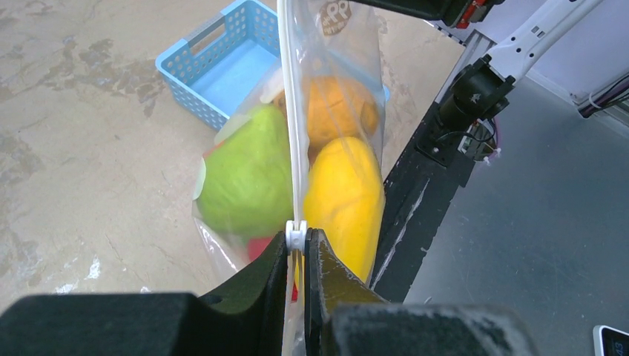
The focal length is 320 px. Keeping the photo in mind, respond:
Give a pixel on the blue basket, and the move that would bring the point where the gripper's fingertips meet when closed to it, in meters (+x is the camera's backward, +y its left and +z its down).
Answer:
(222, 67), offset (-0.410, 0.162, -0.224)

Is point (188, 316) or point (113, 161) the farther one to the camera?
point (113, 161)

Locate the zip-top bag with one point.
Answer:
(337, 44)

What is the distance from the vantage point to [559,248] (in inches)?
21.68

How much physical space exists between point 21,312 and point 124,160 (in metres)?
0.500

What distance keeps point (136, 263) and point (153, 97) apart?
0.863ft

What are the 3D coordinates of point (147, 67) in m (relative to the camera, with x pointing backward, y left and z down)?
(-0.530, 0.288, -0.191)

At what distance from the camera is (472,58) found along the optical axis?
712mm

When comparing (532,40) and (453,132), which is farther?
(453,132)

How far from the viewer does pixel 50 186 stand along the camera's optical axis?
0.425m

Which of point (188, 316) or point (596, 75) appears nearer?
point (188, 316)

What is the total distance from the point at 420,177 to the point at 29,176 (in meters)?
0.578

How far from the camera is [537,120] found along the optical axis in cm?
67.0

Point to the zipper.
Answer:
(291, 111)

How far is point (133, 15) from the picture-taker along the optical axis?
566 millimetres

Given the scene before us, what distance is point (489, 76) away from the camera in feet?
1.564

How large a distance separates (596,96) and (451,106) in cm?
39.7

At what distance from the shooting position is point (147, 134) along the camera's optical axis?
483 millimetres

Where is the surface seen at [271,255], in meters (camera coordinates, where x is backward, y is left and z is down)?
(-0.105, 0.016, 0.025)

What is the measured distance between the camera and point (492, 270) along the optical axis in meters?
0.506
